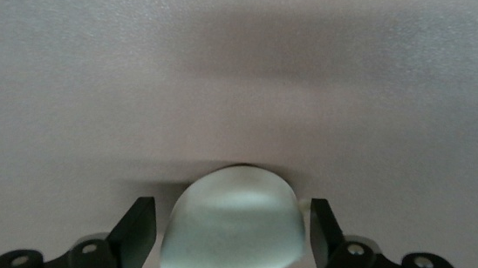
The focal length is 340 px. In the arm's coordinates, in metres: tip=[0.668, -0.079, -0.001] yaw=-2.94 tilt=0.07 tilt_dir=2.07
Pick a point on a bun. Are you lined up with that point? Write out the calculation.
Bun: at (234, 235)
Going straight down, the gripper lands at: (231, 224)
Gap right in the picture ≈ 0.003 m
Gap up in the picture ≈ 0.014 m (as if seen from straight overhead; perspective puts the point's pixel below the landing spot)
Picture right, in the arm's axes = (cos(yaw), sin(yaw)) = (cos(-2.94), sin(-2.94)) = (-0.980, -0.200)
Picture up, in the arm's axes = (-sin(yaw), cos(yaw)) = (0.200, -0.980)
Move = gap right × picture right + gap up × picture up = 0.003 × (-0.980, -0.200) + 0.014 × (0.200, -0.980) = (0.000, -0.014) m
Goal = tip + move = (0.668, -0.079) + (0.000, -0.014) = (0.668, -0.093) m
Distance to move = √(0.000² + (-0.014)²) = 0.014 m
Lined up (within 0.02 m)? 0.014 < 0.02, so yes
